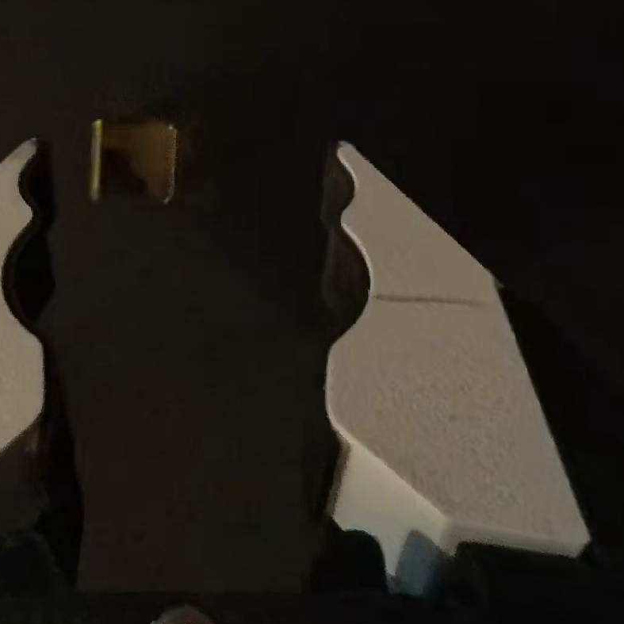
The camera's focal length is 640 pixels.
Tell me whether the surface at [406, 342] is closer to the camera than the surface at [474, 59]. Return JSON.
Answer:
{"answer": true}
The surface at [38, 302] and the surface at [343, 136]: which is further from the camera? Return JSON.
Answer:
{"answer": "surface at [343, 136]"}
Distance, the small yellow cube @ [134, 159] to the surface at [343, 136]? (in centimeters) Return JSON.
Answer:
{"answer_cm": 7.0}
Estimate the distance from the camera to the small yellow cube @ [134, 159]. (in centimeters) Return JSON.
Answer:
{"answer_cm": 18.5}
